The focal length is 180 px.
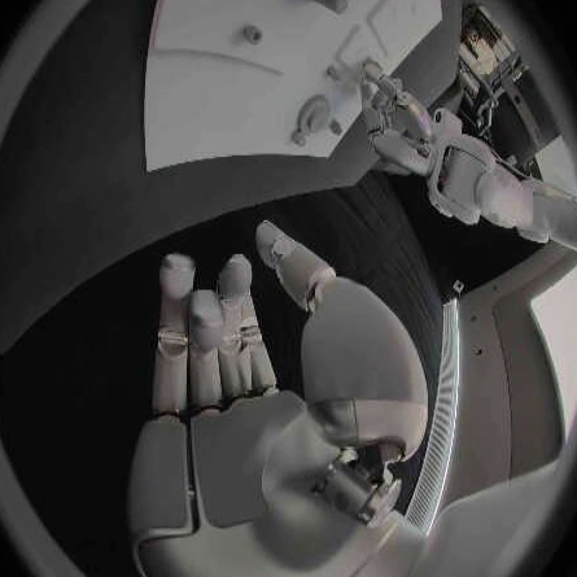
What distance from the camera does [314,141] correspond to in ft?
0.99

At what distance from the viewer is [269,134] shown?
22.0cm

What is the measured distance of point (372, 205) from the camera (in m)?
1.66

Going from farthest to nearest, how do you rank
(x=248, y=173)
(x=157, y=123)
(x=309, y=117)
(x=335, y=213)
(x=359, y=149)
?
(x=335, y=213), (x=359, y=149), (x=248, y=173), (x=309, y=117), (x=157, y=123)

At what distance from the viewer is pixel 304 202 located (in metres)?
1.11

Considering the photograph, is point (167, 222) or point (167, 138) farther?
point (167, 222)

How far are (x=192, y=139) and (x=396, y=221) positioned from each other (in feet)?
7.91

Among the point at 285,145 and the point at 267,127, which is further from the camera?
the point at 285,145

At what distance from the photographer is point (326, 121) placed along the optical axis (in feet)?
0.77

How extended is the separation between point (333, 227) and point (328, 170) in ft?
2.55

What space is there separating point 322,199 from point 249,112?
3.764 ft

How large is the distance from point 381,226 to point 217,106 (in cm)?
190.1

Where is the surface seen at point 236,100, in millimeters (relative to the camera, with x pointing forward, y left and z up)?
(145, 55, 169)

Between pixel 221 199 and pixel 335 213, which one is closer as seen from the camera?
pixel 221 199

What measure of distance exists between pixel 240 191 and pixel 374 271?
53.11 inches

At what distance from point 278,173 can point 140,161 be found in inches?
10.21

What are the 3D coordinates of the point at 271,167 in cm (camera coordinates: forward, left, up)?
(30.1, 3.0, 18.4)

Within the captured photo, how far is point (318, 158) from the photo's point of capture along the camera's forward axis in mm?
372

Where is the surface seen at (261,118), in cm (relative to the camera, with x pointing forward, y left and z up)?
(18.8, 3.4, 18.1)

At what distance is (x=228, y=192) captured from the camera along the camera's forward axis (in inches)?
11.05

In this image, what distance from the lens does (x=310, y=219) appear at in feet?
3.60

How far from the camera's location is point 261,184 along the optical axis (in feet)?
1.07

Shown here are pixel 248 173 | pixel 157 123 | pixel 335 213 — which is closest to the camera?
pixel 157 123
